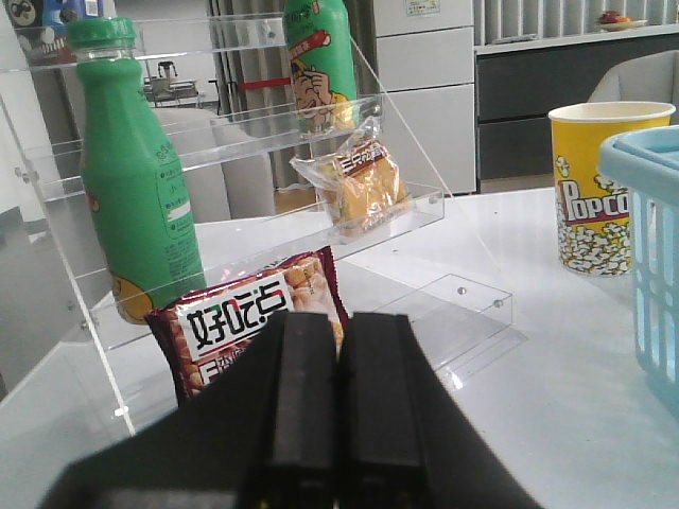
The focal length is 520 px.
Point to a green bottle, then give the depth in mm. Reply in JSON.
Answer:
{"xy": [138, 192], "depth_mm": 344}

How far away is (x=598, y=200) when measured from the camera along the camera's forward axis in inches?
21.57

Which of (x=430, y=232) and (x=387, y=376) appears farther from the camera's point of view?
(x=430, y=232)

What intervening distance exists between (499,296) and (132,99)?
16.20 inches

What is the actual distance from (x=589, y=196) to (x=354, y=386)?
538 millimetres

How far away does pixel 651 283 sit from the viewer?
0.364 meters

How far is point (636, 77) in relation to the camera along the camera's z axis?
1548 mm

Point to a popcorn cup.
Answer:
[601, 186]

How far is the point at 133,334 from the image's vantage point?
14.34 inches

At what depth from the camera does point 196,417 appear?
0.244ft

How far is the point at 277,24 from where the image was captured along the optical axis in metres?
0.547

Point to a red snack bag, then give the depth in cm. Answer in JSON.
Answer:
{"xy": [249, 319], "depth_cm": 35.8}

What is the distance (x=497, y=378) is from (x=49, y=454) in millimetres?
361

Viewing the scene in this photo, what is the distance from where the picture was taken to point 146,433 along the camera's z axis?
0.070 metres

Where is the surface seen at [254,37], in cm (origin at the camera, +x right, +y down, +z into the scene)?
(-8.9, -20.0, 53.9)

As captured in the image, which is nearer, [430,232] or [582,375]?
[582,375]

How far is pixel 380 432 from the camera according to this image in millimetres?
75

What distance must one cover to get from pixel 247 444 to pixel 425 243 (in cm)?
68.2

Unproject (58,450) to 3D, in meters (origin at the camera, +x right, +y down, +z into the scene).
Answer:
(-0.220, 0.172, 0.411)

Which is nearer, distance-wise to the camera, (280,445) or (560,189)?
(280,445)
